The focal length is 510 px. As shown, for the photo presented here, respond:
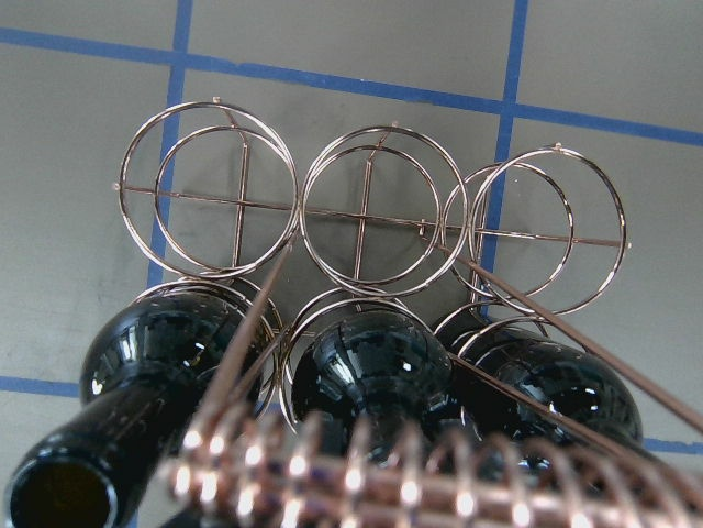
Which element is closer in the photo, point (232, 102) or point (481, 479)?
point (481, 479)

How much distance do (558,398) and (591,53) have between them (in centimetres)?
27.3

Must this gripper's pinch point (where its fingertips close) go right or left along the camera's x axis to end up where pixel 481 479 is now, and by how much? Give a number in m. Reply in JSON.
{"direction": "right", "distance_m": 0.019}

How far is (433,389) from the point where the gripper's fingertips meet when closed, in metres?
0.05

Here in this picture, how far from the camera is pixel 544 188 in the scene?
37.7cm

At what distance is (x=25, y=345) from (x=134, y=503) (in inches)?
11.71

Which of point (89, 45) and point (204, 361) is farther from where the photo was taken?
point (89, 45)

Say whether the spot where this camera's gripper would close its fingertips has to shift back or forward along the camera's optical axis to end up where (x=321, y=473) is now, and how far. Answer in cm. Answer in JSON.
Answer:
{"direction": "back", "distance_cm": 3.5}

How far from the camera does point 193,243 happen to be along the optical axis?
36.1 cm

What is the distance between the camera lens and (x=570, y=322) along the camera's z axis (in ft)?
1.26

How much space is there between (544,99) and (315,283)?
0.21m

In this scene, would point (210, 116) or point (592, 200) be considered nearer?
point (210, 116)

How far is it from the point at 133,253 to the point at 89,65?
0.430ft

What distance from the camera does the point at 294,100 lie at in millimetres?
358

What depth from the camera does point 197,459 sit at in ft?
0.41

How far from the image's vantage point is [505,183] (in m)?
0.37

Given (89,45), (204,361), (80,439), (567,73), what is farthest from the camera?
(567,73)

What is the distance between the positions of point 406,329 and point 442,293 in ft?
0.52

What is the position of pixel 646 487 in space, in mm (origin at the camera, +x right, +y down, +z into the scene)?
(100, 77, 174)

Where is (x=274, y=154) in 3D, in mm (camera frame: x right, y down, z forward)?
(-56, -77, 360)

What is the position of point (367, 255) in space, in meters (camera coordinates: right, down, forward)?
(0.010, -0.006, 0.370)

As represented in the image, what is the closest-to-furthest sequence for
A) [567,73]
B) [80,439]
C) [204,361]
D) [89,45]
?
1. [80,439]
2. [204,361]
3. [89,45]
4. [567,73]

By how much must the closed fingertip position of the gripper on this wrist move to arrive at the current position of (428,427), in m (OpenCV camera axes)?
(0.017, 0.005, 0.037)

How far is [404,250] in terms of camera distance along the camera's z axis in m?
0.37

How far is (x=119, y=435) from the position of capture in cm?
12.9

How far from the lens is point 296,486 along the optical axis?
0.12m

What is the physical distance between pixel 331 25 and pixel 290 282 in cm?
18.2
